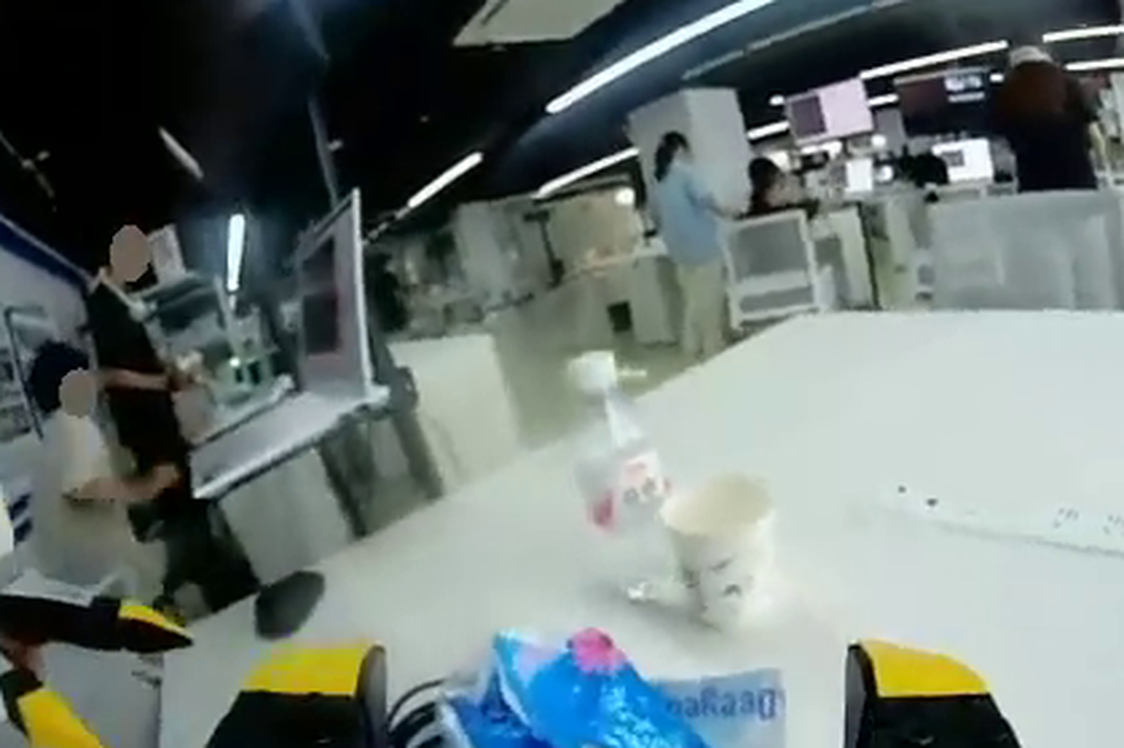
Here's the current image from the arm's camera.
- What's the grasp width for the small white cup @ (741, 575)? (Unit: mm) No need to be exact. Tell me briefly.
- 59 mm or so.
- Measure how far the small white cup @ (741, 575) and the bottle @ (621, 481) are from each other. (Unit: mm) No need to be exact. Tell me briefly.
- ~97 mm
- Quick one: depth of the small white cup @ (741, 575)? (Unit: mm) No need to be exact. Tell me briefly.
- Roughly 316 mm from the viewpoint.
- camera to the bottle @ (621, 481) distance pls
(Unit: mm) No need to be exact. Answer in a sentence.
- It's about 360 mm away.
